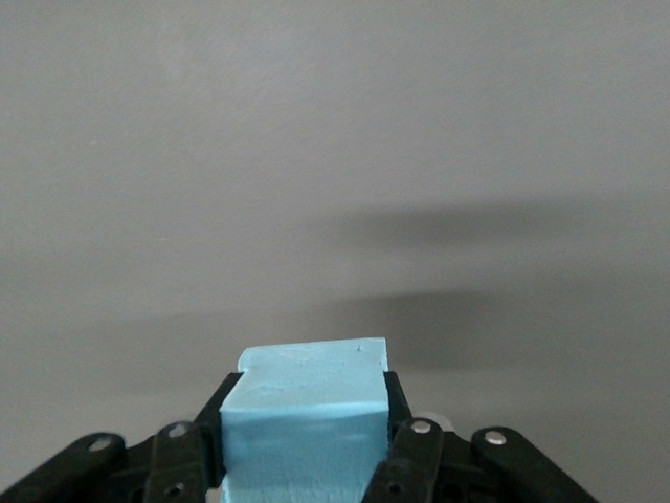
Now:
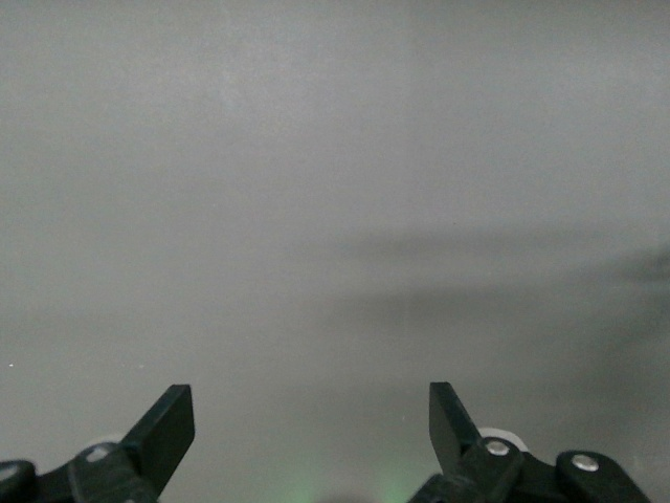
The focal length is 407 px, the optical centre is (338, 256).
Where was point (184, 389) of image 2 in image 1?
on the gripper
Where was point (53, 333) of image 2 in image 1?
out of view
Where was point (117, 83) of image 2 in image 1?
out of view
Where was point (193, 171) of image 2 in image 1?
[120, 187]
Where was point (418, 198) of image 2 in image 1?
[495, 215]
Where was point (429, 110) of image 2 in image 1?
[516, 61]
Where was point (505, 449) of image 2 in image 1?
on the gripper
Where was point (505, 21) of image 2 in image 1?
out of view
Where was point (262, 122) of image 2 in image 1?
[225, 98]
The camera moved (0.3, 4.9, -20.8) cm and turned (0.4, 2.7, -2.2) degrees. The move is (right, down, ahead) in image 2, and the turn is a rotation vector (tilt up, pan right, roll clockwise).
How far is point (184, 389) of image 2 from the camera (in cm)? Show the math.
Match in image 1: it moves with the camera, so can't triangulate
Depth ~ 14.7 cm
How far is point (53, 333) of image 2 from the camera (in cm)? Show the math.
Match in image 1: out of view, so can't triangulate
Depth ~ 57.2 cm
